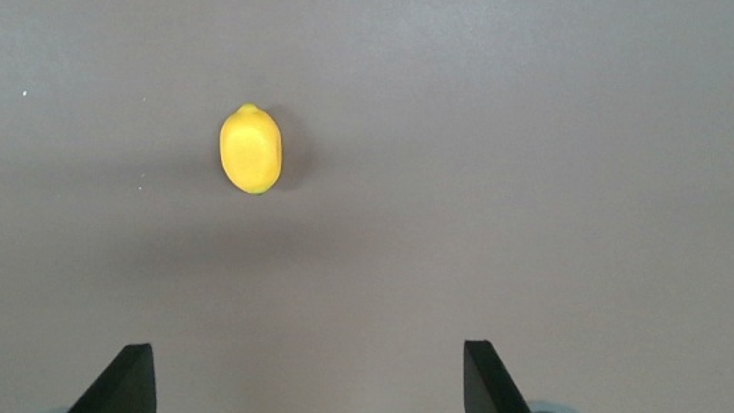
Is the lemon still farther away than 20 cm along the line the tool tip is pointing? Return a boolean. true
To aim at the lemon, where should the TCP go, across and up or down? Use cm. left 7.6 cm, up 2.7 cm
